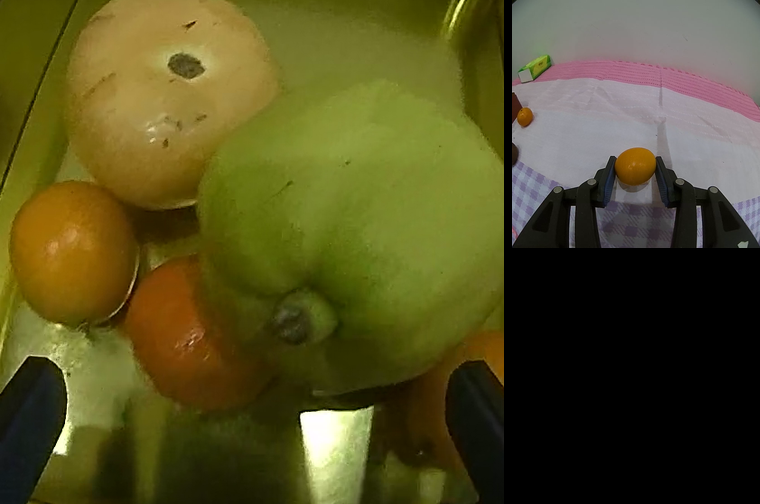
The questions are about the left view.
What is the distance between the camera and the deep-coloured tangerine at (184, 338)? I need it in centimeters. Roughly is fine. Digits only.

13

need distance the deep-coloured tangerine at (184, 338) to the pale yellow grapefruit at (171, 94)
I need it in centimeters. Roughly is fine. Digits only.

6

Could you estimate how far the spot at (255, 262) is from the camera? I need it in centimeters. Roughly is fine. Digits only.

9

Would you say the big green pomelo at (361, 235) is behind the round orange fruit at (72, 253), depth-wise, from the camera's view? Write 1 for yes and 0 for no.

0

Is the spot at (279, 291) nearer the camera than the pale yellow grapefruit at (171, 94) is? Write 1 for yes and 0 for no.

1

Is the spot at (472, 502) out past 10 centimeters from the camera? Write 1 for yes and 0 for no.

1

